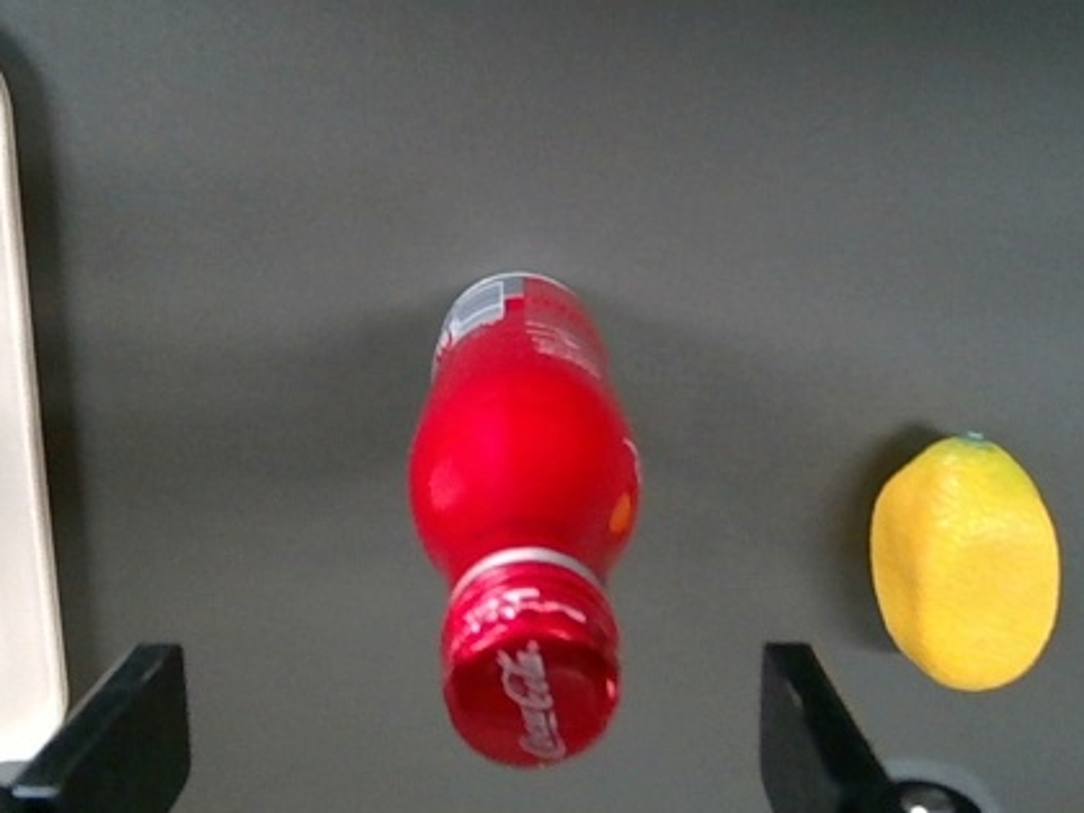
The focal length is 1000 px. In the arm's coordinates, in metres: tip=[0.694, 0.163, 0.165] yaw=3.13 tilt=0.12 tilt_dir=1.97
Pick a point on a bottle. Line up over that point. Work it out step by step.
Bottle: at (522, 455)
Where the gripper would land: (463, 657)
Offset right in the image ≈ 0.011 m
Offset up in the image ≈ 0.019 m
Image right, in the arm's axes = (cos(yaw), sin(yaw)) = (cos(3.13), sin(3.13)) = (-1.000, 0.012)
Image up, in the arm's axes = (-sin(yaw), cos(yaw)) = (-0.012, -1.000)
Move = offset right × image right + offset up × image up = 0.011 × (-1.000, 0.012) + 0.019 × (-0.012, -1.000) = (-0.011, -0.019) m
Target = tip + move = (0.694, 0.163) + (-0.011, -0.019) = (0.683, 0.144) m
Length of the move = √((-0.011)² + (-0.019)²) = 0.022 m
Lined up to begin with (within 0.02 m)? 0.022 ≥ 0.02, so no
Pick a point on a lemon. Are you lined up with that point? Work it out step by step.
Lemon: at (963, 545)
Where the gripper would land: (463, 657)
Offset right in the image ≈ 0.149 m
Offset up in the image ≈ -0.053 m (as if seen from straight overhead; perspective puts the point's pixel above the landing spot)
Image right, in the arm's axes = (cos(yaw), sin(yaw)) = (cos(3.13), sin(3.13)) = (-1.000, 0.012)
Image up, in the arm's axes = (-sin(yaw), cos(yaw)) = (-0.012, -1.000)
Move = offset right × image right + offset up × image up = 0.149 × (-1.000, 0.012) + (-0.053) × (-0.012, -1.000) = (-0.148, 0.055) m
Target = tip + move = (0.694, 0.163) + (-0.148, 0.055) = (0.546, 0.218) m
Length of the move = √((-0.148)² + 0.055²) = 0.158 m
Lined up (within 0.02 m)? 0.158 ≥ 0.02, so no
